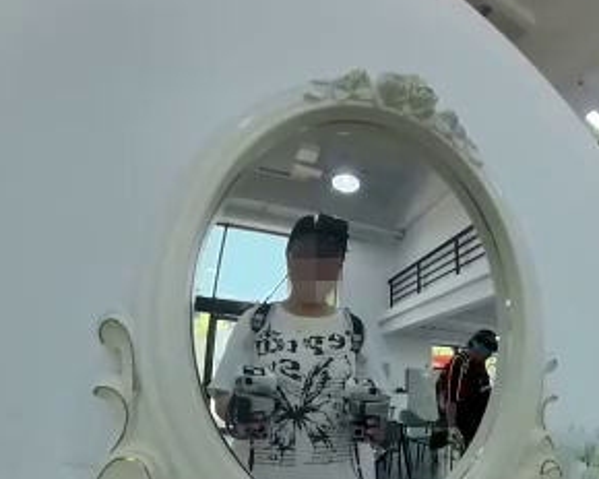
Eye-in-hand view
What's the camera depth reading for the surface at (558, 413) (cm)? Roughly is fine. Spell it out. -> Thirty-three centimetres.
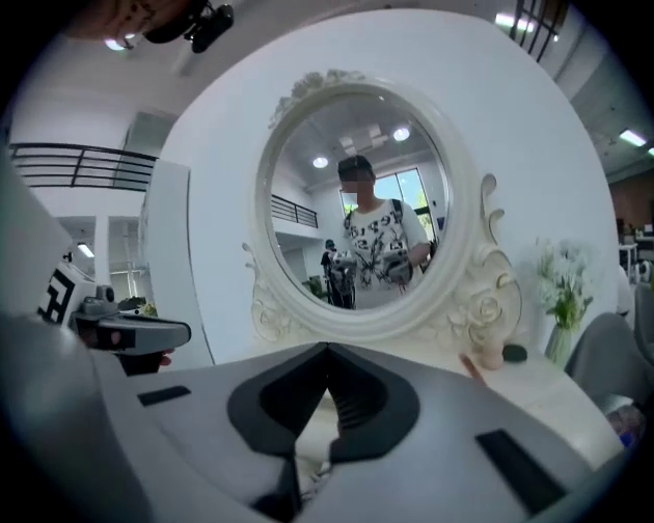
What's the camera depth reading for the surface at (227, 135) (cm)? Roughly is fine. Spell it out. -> Fifty-three centimetres.
